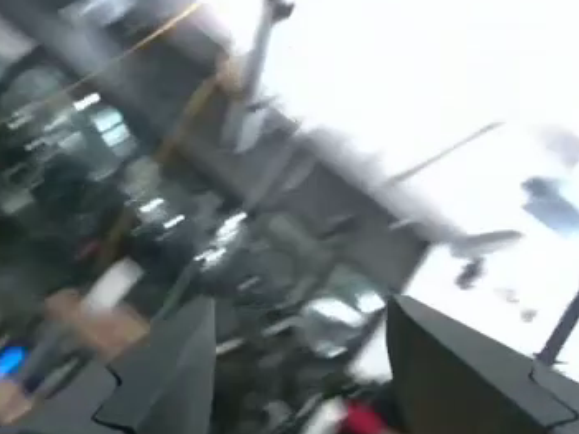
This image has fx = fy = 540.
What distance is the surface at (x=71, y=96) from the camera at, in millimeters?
Approximately 4522 millimeters

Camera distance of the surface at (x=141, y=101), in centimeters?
Approximately 462.2 centimeters

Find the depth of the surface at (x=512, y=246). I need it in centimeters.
Approximately 437.4 centimeters

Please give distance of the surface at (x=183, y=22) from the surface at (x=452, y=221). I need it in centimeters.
Approximately 284.7 centimeters

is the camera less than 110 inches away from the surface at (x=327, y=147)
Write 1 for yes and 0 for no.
0

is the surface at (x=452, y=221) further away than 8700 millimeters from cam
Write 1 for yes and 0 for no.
0

